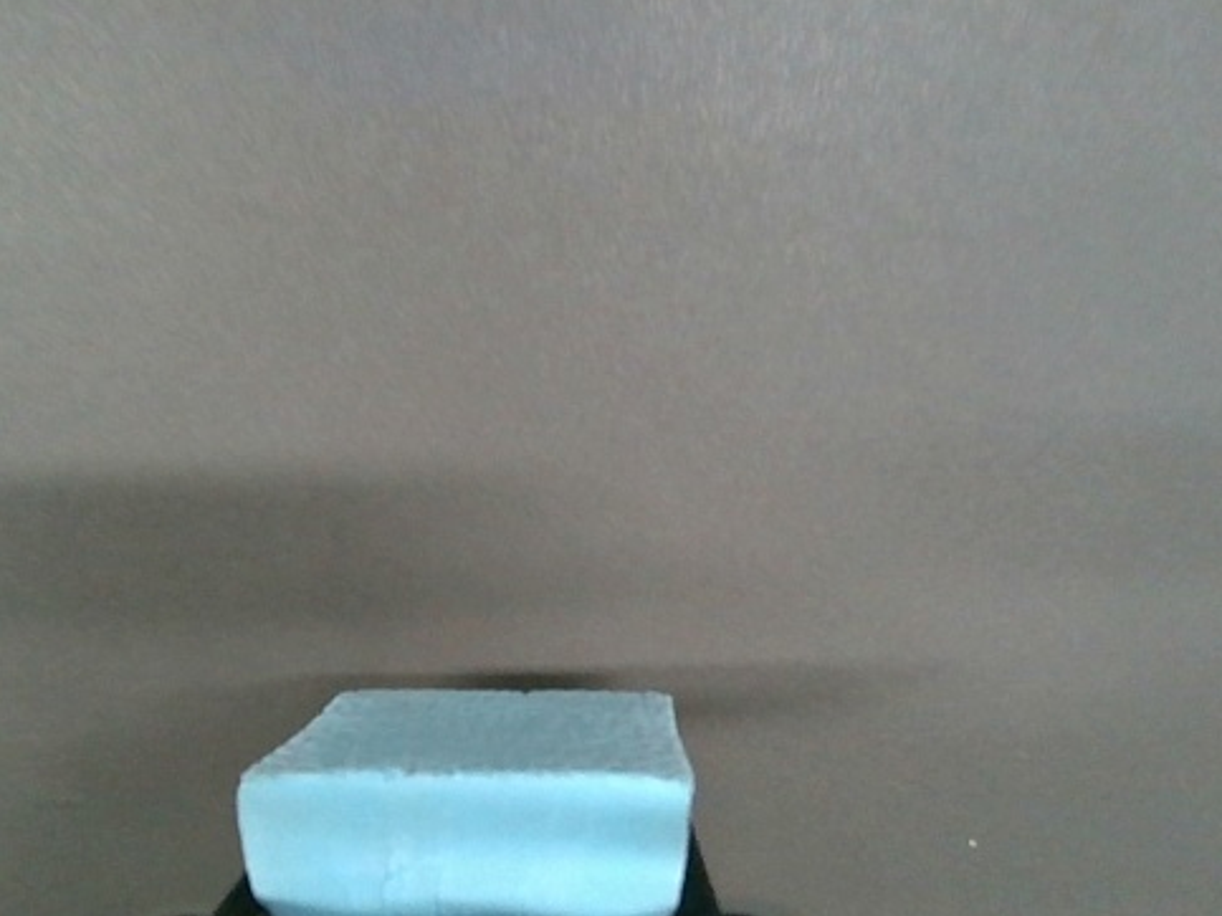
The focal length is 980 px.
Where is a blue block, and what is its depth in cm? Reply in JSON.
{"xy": [464, 856], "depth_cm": 11.6}
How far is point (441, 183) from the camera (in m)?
0.182
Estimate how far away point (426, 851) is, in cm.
11.7
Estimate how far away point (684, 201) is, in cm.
18.4
